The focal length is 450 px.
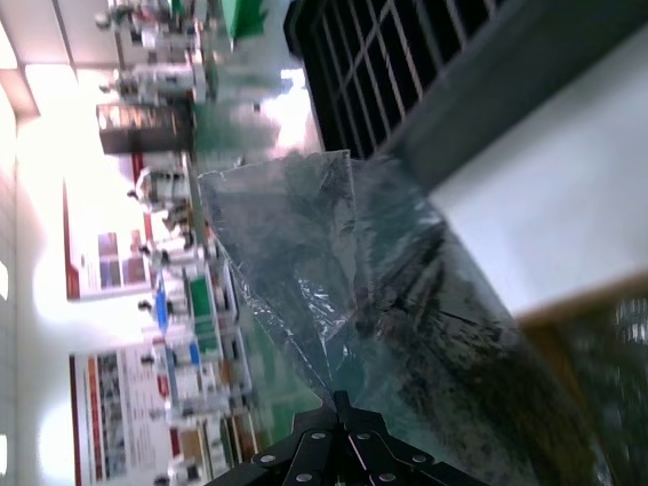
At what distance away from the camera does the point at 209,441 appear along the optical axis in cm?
587.2

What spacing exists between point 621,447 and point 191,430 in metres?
6.35

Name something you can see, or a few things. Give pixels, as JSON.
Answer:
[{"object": "lifted bag", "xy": [390, 312]}]

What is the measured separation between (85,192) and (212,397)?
3660 mm

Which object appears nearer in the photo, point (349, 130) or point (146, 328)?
point (349, 130)

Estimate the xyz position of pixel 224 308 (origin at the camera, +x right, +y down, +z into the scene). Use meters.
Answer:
(-1.451, 0.951, 6.539)

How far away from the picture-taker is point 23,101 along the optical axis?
276.53 inches

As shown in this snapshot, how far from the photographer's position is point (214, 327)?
6.49 meters

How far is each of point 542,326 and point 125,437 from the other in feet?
23.47

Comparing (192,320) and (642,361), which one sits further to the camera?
(192,320)

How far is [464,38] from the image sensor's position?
0.40 meters

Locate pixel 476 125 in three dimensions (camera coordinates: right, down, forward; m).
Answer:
(0.165, -0.128, 0.487)

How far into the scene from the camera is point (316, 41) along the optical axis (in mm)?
689

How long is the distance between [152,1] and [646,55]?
537.6 cm

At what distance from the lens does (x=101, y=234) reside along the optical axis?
22.171 feet

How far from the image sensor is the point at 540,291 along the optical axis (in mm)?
511

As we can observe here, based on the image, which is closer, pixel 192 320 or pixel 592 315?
pixel 592 315

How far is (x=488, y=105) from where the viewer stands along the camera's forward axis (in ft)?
1.47
